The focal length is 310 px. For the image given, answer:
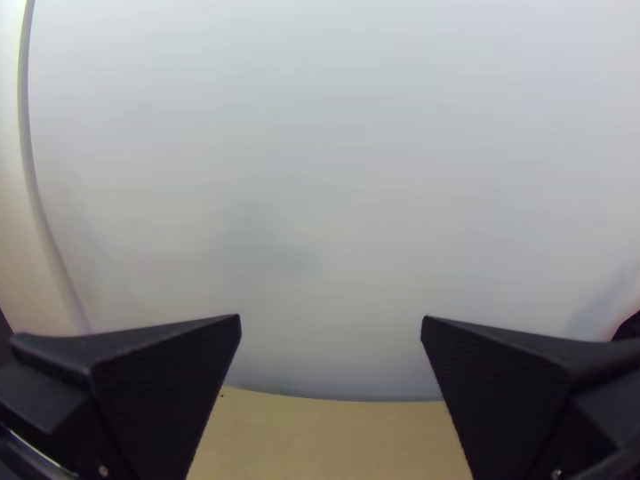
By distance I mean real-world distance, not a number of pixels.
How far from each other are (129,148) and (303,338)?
487mm

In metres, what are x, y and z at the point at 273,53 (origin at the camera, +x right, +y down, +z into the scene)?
(-0.067, -0.260, 0.369)

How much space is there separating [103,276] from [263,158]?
0.462 metres

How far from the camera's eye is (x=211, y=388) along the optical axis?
82 millimetres

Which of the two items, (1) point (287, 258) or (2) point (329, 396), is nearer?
(1) point (287, 258)

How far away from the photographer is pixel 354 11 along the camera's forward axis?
335 millimetres

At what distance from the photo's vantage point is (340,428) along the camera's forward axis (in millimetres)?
523

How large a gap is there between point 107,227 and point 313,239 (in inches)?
16.25

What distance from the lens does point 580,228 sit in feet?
1.493

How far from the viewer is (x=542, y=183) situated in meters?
0.428

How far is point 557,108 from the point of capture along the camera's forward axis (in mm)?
364

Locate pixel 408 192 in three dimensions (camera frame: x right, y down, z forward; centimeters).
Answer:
(13.6, -7.4, 45.5)

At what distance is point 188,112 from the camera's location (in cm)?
40.8

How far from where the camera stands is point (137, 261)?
535mm

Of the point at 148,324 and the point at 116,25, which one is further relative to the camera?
the point at 148,324

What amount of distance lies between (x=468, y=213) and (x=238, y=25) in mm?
461

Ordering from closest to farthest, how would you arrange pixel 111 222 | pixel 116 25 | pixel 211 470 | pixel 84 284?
pixel 116 25 < pixel 211 470 < pixel 111 222 < pixel 84 284

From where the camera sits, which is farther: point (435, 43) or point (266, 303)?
point (266, 303)

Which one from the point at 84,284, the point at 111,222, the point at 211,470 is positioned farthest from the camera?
the point at 84,284

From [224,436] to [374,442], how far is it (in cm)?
29.2

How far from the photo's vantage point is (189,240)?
1.667ft

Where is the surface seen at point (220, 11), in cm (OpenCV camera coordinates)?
(-14.7, -33.1, 33.5)

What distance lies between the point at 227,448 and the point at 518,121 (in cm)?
76.8
